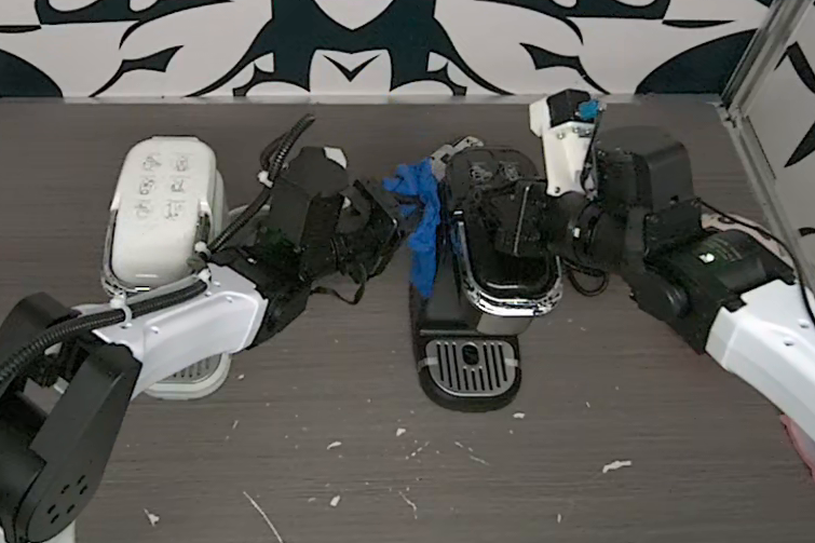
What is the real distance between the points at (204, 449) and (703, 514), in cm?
53.1
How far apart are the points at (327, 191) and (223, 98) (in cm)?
58.7
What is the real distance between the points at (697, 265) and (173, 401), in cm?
58.6
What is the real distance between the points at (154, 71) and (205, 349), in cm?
70.8
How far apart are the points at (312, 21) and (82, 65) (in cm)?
34.7
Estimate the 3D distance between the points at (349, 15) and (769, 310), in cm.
74.2
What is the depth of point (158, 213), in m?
0.800
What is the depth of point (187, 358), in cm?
57.9
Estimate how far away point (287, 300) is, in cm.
69.4
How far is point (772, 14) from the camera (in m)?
1.136
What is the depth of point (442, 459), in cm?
88.8
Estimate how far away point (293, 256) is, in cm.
70.7
